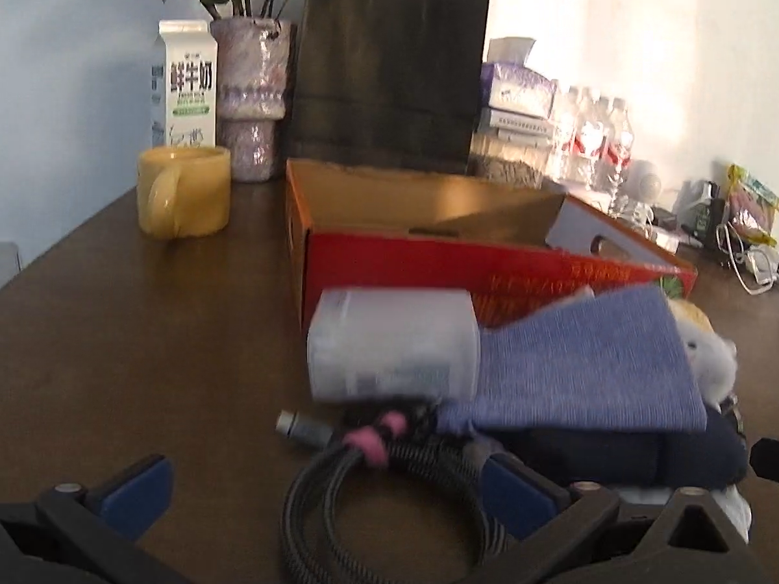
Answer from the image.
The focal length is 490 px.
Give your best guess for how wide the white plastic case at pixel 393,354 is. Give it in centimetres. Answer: About 8.4 centimetres
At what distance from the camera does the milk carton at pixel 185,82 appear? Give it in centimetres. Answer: About 54.0 centimetres
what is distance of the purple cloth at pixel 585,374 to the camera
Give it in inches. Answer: About 8.7 inches
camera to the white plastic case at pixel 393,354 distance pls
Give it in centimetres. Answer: About 22.8 centimetres
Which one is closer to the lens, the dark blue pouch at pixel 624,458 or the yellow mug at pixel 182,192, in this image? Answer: The dark blue pouch
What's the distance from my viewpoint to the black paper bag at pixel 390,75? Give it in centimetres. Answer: About 59.1 centimetres
